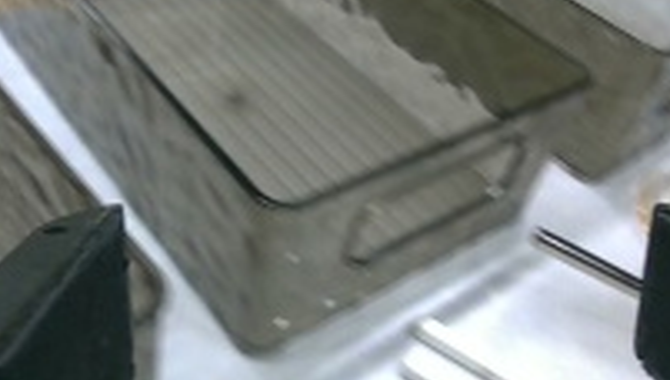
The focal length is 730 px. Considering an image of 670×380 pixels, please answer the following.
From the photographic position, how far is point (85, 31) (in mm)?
267

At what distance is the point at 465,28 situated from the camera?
32.0 centimetres

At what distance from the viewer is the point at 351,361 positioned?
257mm

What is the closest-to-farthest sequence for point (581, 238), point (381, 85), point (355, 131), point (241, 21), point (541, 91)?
point (541, 91) < point (581, 238) < point (355, 131) < point (381, 85) < point (241, 21)

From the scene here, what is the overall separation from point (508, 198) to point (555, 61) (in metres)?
0.058

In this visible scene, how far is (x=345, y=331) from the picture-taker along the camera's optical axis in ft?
0.873

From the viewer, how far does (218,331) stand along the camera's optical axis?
0.257 metres

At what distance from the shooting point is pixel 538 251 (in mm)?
313

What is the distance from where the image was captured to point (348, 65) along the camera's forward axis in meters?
0.391

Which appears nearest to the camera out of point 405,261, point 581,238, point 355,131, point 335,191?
point 335,191

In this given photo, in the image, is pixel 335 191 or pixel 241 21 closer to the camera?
pixel 335 191

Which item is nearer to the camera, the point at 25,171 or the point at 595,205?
the point at 25,171

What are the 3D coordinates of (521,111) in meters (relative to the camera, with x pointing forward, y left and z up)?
(0.253, -0.065, 0.027)

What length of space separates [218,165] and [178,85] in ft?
0.506

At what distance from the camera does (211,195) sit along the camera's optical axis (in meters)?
0.225

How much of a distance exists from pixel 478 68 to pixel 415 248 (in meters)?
0.098

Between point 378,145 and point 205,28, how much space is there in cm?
12.3

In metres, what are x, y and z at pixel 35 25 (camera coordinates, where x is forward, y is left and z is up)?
(0.313, 0.130, 0.072)

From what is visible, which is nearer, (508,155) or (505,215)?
(508,155)

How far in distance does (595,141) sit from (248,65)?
17.6 centimetres

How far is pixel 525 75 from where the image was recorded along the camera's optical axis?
0.300 meters

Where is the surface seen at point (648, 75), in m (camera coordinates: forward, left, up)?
(0.310, -0.134, 0.049)

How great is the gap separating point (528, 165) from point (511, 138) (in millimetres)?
34
